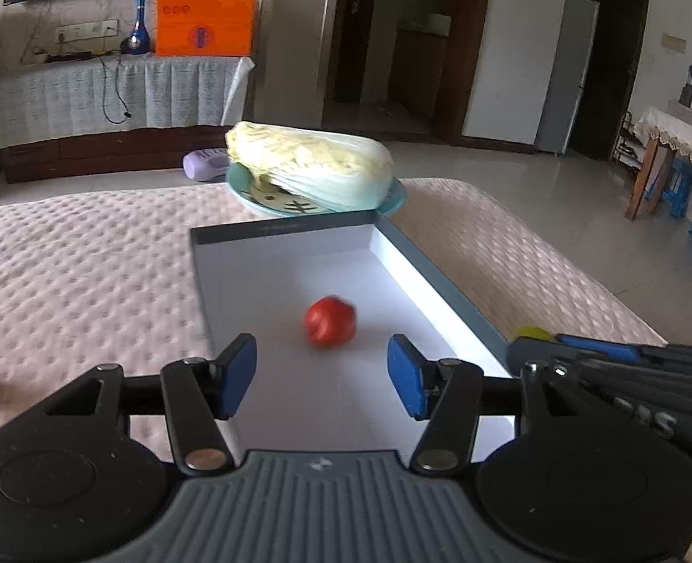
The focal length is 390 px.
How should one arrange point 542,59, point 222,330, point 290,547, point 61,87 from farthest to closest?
point 542,59 > point 61,87 > point 222,330 > point 290,547

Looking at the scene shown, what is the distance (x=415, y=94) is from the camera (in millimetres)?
2973

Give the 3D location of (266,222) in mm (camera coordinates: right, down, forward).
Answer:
(-68, -49, 325)

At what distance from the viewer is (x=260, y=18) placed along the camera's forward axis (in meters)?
1.617

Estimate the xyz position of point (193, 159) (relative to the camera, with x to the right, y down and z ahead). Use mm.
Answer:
(-635, -502, 1490)

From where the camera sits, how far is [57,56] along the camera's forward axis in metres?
1.297

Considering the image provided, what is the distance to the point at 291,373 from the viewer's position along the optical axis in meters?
0.252

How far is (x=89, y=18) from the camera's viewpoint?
1.290 meters

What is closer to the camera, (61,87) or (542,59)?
(61,87)

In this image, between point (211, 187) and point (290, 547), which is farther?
point (211, 187)

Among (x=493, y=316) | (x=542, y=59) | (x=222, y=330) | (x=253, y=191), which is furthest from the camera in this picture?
(x=542, y=59)

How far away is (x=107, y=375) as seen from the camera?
8.4cm

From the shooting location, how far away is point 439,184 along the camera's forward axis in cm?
57.1

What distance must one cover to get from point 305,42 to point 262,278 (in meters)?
1.936

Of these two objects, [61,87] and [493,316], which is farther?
[61,87]

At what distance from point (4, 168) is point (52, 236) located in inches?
63.62

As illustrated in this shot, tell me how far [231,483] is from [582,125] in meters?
4.145

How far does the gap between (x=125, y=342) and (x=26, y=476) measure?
0.744 feet

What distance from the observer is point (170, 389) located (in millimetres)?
84

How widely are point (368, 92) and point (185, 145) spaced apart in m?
2.245

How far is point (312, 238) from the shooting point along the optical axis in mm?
350

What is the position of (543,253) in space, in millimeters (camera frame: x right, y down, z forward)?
(245, -31, 441)

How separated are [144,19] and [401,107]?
2.376 metres
